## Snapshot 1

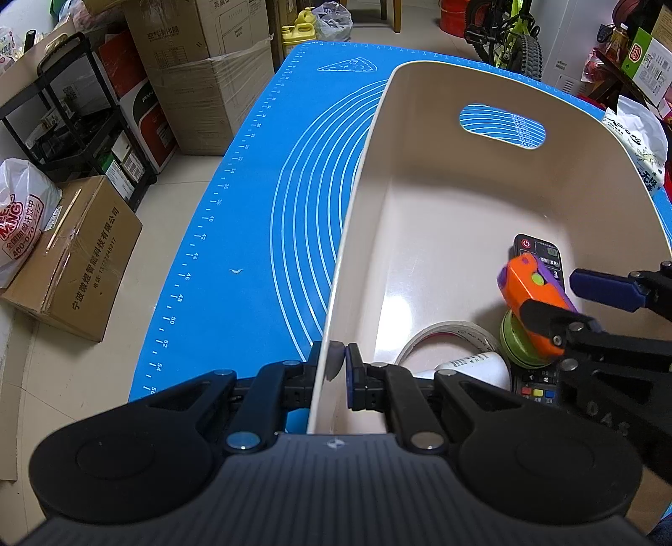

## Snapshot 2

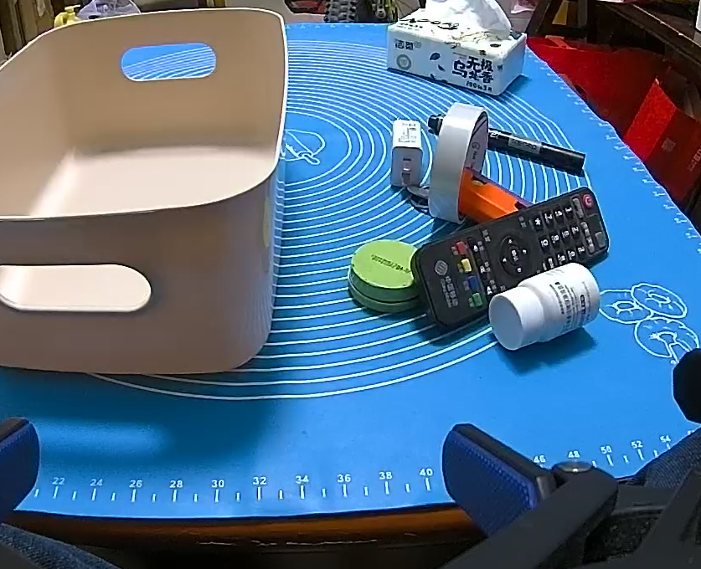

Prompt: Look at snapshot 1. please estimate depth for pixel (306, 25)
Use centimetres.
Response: About 103.1 centimeters

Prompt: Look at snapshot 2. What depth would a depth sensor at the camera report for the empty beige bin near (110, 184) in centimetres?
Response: About 47.2 centimeters

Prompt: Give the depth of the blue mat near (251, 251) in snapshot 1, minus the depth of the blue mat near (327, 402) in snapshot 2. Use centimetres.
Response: -6.8 centimeters

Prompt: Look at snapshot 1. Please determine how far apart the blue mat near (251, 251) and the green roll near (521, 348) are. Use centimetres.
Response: About 21.4 centimeters

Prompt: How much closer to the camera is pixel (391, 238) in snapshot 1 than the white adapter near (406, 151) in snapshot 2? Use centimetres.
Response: 21.0 centimeters

